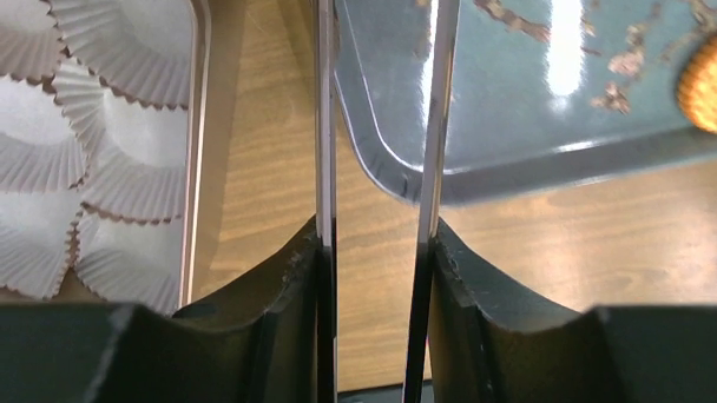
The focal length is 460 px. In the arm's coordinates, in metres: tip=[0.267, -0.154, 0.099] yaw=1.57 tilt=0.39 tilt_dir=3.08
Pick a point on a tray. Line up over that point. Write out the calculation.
Tray: pixel (583, 5)
Spot straight below the gripper: (373, 126)
Error right in the image ≈ 0.091 m
Error up in the image ≈ 0.055 m
Image right, in the arm's axes = (cos(yaw), sin(yaw)) = (cos(1.57), sin(1.57)) = (0.001, 1.000)
Image up, in the arm's axes = (-sin(yaw), cos(yaw)) = (-1.000, 0.001)
Move = error right × image right + error up × image up = 0.091 × (0.001, 1.000) + 0.055 × (-1.000, 0.001) = (-0.055, 0.091) m
Target = tip + move = (0.267, -0.154) + (-0.055, 0.091) = (0.212, -0.063) m
Length of the move = √((-0.055)² + 0.091²) = 0.106 m
Lined up before the move (within 0.02 m)? 0.106 ≥ 0.02, so no
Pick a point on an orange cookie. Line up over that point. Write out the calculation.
Orange cookie: pixel (716, 87)
Spot straight below the gripper: (373, 126)
Error right in the image ≈ 0.156 m
Error up in the image ≈ 0.020 m
Image right, in the arm's axes = (cos(yaw), sin(yaw)) = (cos(1.57), sin(1.57)) = (0.001, 1.000)
Image up, in the arm's axes = (-sin(yaw), cos(yaw)) = (-1.000, 0.001)
Move = error right × image right + error up × image up = 0.156 × (0.001, 1.000) + 0.020 × (-1.000, 0.001) = (-0.020, 0.156) m
Target = tip + move = (0.267, -0.154) + (-0.020, 0.156) = (0.247, 0.002) m
Length of the move = √((-0.020)² + 0.156²) = 0.157 m
Lined up before the move (within 0.02 m)? 0.157 ≥ 0.02, so no
